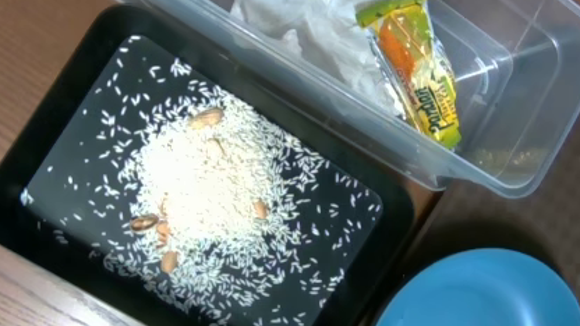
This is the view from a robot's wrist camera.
### If the image were cropped to keep only x < width / 2, would the part of the black tray at (x=24, y=229) be cut out?
no

### Would the black tray at (x=24, y=229) sit on the left once the photo is rotated through 180 degrees?
no

